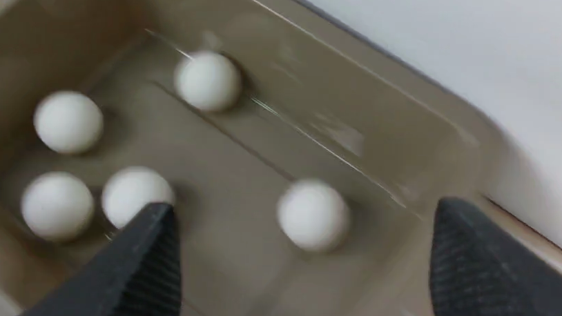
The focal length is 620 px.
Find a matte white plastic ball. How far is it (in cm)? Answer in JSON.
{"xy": [69, 119], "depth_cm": 41.2}
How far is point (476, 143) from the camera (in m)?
0.331
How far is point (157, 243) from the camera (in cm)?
9.8
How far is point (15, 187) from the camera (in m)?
0.420
